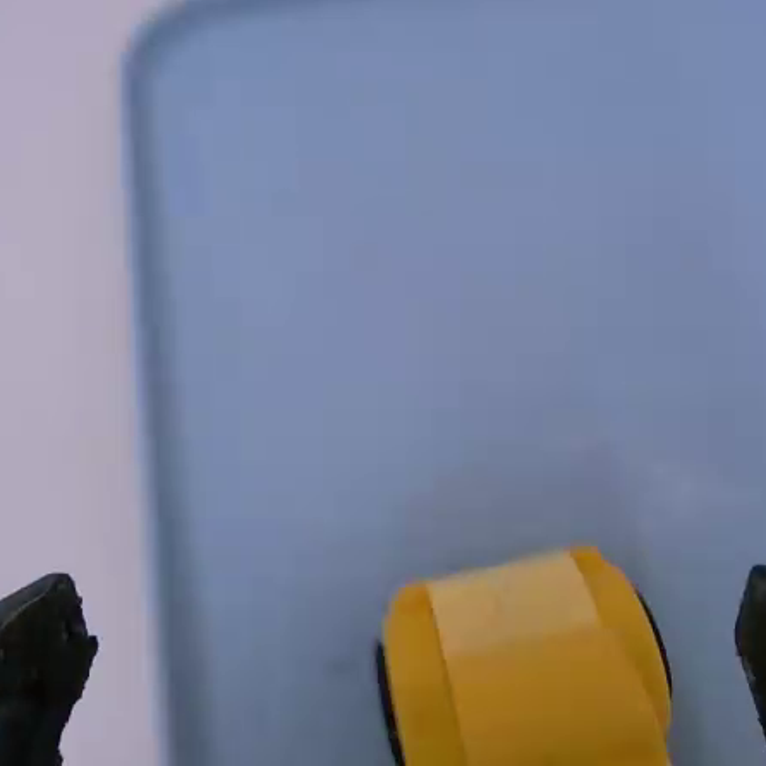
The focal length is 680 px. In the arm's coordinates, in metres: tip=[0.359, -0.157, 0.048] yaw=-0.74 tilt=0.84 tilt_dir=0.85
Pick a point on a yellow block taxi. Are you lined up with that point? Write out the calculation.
Yellow block taxi: at (545, 672)
Where the gripper would land if it went straight down: (418, 617)
Offset right in the image: about 0.024 m
Offset up in the image: about -0.010 m
Image right, in the arm's axes = (cos(yaw), sin(yaw)) = (cos(-0.74), sin(-0.74)) = (0.738, -0.674)
Image up, in the arm's axes = (-sin(yaw), cos(yaw)) = (0.674, 0.738)
Move = offset right * image right + offset up * image up = 0.024 * (0.738, -0.674) + (-0.010) * (0.674, 0.738) = (0.011, -0.024) m
New position = tip + move = (0.359, -0.157) + (0.011, -0.024) = (0.370, -0.181) m
Length of the move = sqrt(0.011^2 + (-0.024)^2) = 0.026 m
Lined up (within 0.02 m)? 0.026 >= 0.02, so no
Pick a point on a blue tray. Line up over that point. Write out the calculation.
Blue tray: at (354, 268)
Where the gripper would land if it went straight down: (418, 617)
Offset right in the image: about -0.019 m
Offset up in the image: about 0.101 m
Image right, in the arm's axes = (cos(yaw), sin(yaw)) = (cos(-0.74), sin(-0.74)) = (0.738, -0.674)
Image up, in the arm's axes = (-sin(yaw), cos(yaw)) = (0.674, 0.738)
Move = offset right * image right + offset up * image up = -0.019 * (0.738, -0.674) + 0.101 * (0.674, 0.738) = (0.054, 0.087) m
New position = tip + move = (0.359, -0.157) + (0.054, 0.087) = (0.413, -0.070) m
Length of the move = sqrt(0.054^2 + 0.087^2) = 0.102 m
Lined up before the move (within 0.02 m)? 0.102 >= 0.02, so no
